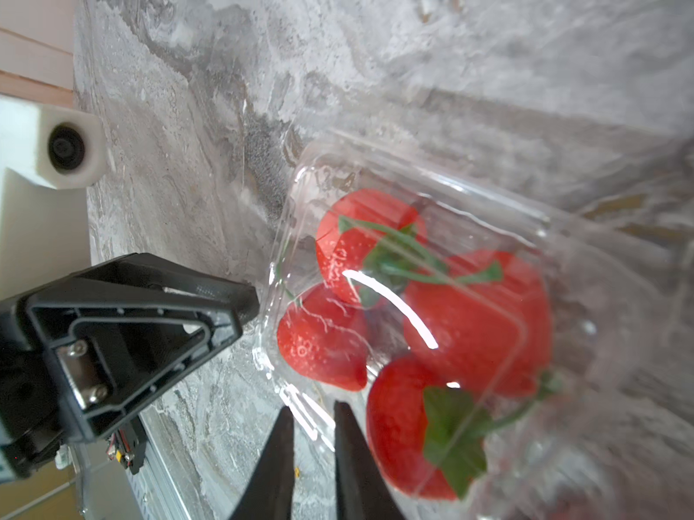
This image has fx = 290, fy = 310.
Q1. So how far away from us is the surface at x=658, y=282 in this picture, in millimetres?
A1. 85

Q2. State how much farther from the camera the surface at x=247, y=192 is than the surface at x=489, y=52. Use millimetres.
A2. 77

Q3. how far away is the surface at x=250, y=281 from the camera in this shot
Use millimetres.
A3. 184

Q4. Can you tell if the surface at x=316, y=144 is closer to the camera than the surface at x=201, y=355? (Y/N)
A4. N

Q5. From the camera, how far is the surface at x=527, y=62, in millimetres?
A5. 95

Q6. What is the distance between the surface at x=658, y=282 and the surface at x=489, y=52, measured point to point, in millimetres?
A6. 78

